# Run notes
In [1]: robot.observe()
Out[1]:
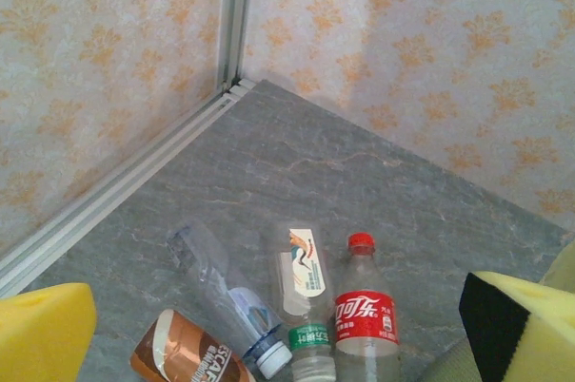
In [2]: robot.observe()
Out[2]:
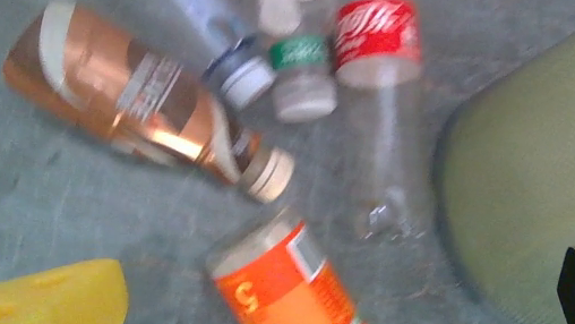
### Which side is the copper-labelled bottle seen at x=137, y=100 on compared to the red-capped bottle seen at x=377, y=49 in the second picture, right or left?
left

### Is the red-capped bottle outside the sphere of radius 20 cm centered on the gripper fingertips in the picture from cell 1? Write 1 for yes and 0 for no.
1

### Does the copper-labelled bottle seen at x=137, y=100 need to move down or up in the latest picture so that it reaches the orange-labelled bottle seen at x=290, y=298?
down

